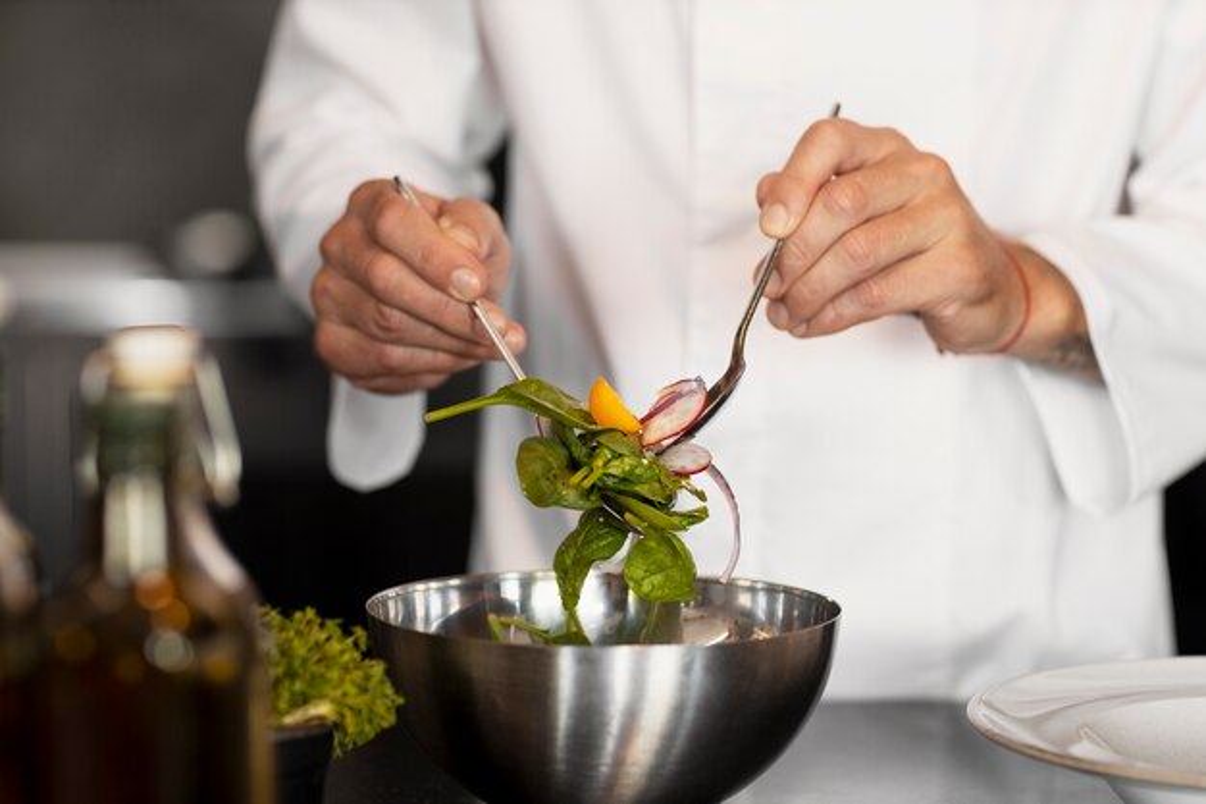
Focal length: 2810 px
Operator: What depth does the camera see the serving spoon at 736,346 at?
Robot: That's 1.35 m.
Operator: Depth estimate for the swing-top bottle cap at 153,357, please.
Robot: Somewhere near 0.89 m.
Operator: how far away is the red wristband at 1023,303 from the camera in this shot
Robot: That's 1.51 m.
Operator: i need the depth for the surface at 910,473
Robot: The depth is 1.63 m.
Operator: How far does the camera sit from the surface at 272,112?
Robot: About 1.81 m.
